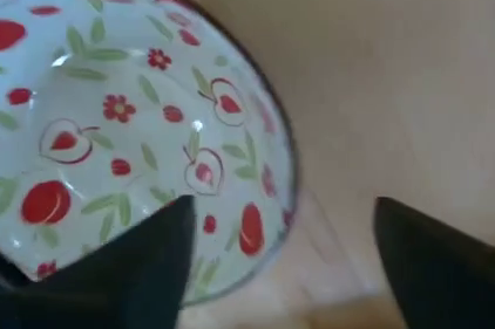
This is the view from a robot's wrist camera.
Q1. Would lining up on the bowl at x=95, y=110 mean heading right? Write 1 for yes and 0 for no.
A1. 0

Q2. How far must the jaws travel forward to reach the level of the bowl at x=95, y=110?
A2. 43 millimeters.

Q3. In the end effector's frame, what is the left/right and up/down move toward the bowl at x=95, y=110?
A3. Left: 68 millimeters, up: 22 millimeters.

